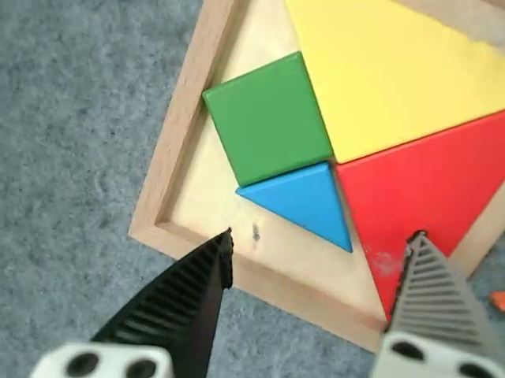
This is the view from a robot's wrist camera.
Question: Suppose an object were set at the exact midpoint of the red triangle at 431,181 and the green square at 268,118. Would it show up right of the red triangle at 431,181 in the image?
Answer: no

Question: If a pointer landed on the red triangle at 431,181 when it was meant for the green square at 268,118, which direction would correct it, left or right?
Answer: left

